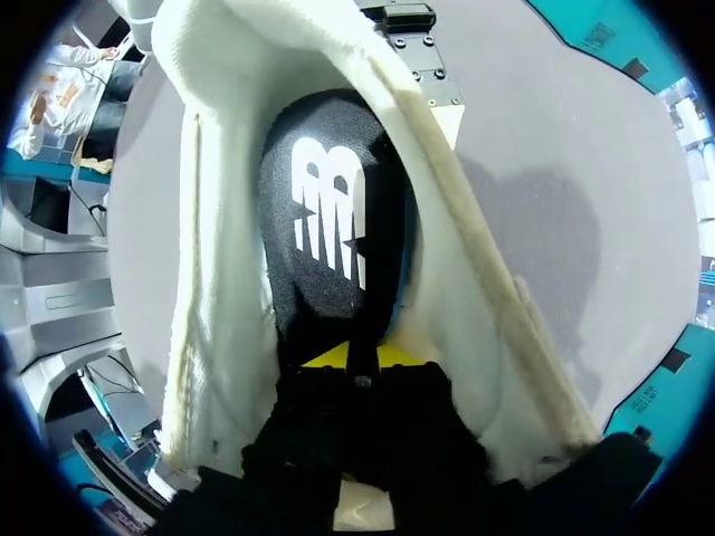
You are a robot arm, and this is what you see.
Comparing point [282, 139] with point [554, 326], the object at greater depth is point [554, 326].
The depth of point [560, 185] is 9.8cm.
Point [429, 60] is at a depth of 7.8cm.
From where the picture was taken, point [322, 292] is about 10.1cm away.
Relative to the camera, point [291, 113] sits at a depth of 8.7cm.
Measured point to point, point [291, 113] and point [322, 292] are 8.1cm apart.
